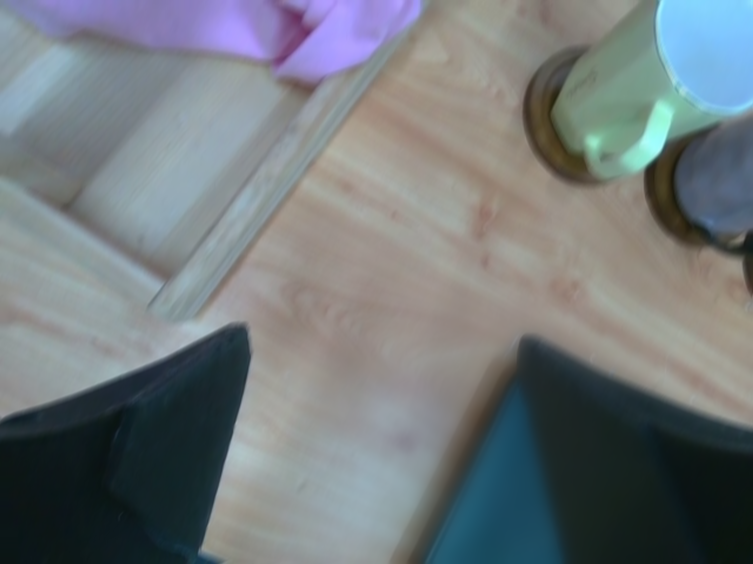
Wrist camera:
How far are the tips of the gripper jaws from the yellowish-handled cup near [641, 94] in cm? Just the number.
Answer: 22.4
